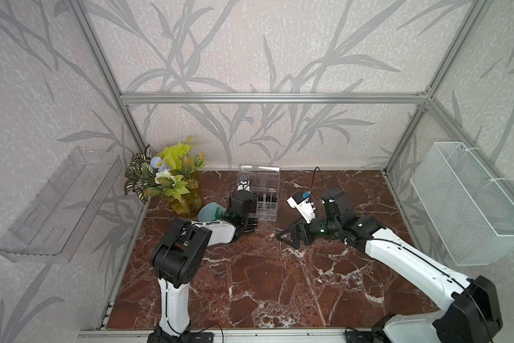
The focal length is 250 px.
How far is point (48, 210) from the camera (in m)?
0.67
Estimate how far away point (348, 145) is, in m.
1.18
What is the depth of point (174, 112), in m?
1.03
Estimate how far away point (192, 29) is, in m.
0.80
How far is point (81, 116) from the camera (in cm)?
79.1
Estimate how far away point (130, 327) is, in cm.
78.8
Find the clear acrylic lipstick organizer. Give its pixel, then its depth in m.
(266, 184), 1.172 m
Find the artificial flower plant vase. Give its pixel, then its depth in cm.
(172, 173), 90.5 cm
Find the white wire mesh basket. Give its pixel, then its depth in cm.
(480, 226), 61.8 cm
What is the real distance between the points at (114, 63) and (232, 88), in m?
0.42
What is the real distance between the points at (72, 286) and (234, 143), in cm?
79.4
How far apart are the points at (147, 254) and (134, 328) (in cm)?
25.4
